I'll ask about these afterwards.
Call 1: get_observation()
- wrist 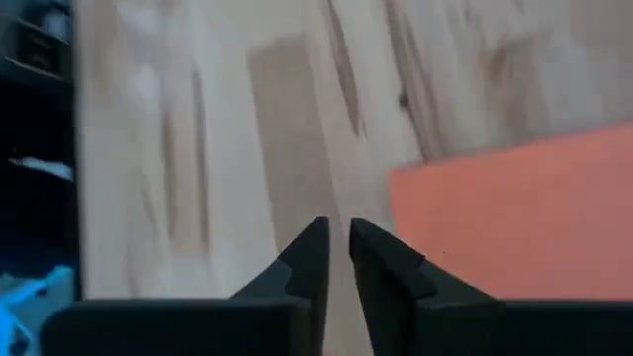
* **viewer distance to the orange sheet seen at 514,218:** 15cm
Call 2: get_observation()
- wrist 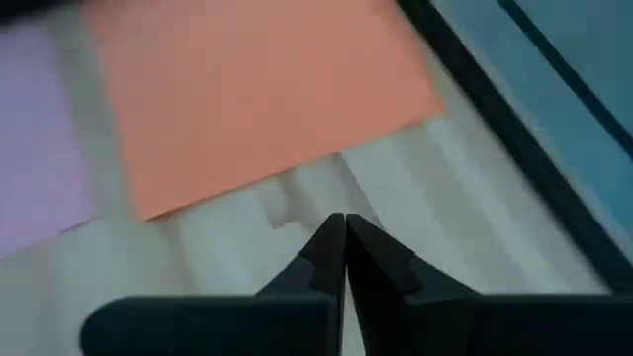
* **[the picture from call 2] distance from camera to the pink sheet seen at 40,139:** 30cm
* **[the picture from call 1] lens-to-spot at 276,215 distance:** 20cm
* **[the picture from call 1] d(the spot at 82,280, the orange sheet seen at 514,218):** 33cm
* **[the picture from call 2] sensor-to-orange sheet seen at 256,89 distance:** 32cm
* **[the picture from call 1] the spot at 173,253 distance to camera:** 24cm
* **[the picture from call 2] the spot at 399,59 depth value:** 33cm
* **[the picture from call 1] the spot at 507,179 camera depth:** 15cm
